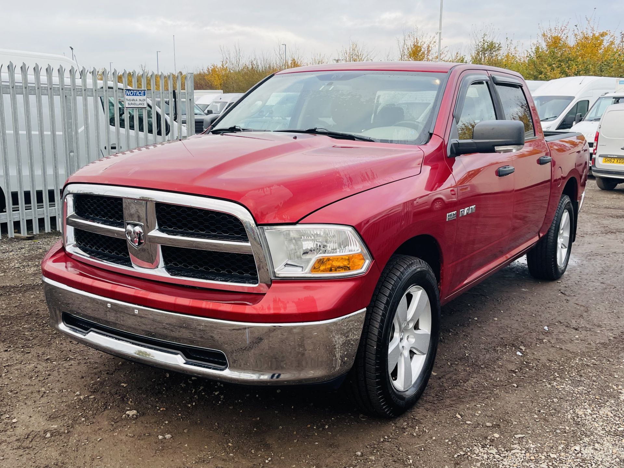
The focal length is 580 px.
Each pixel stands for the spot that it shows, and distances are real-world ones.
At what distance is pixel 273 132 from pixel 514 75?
92.0 inches

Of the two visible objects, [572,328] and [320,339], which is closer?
[320,339]

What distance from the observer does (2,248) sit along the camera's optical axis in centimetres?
647

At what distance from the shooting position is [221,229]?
7.98 feet

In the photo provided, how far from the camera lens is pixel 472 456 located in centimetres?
268

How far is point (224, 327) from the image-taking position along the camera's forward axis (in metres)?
2.35

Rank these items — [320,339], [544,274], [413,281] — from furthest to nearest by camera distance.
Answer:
1. [544,274]
2. [413,281]
3. [320,339]

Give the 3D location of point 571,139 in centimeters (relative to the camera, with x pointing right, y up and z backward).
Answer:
(242, 88, -544)

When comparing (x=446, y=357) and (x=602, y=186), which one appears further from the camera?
(x=602, y=186)

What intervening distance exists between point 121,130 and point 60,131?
2.97ft

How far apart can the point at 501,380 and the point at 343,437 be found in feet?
3.83

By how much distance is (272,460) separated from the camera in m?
2.62

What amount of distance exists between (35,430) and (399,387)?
70.3 inches

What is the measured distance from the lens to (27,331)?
13.2ft

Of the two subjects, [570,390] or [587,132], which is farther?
[587,132]

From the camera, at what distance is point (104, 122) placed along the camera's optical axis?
7723 millimetres

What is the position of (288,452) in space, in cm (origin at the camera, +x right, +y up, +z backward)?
(-11, -100, -268)

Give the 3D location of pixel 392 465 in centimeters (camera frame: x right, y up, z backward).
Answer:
(36, -103, -259)

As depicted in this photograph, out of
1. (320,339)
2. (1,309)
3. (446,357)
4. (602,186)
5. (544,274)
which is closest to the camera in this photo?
(320,339)

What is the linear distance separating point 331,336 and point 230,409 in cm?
97

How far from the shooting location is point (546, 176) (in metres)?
4.70

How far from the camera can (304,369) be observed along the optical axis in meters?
2.40

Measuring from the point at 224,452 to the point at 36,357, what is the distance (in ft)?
5.34
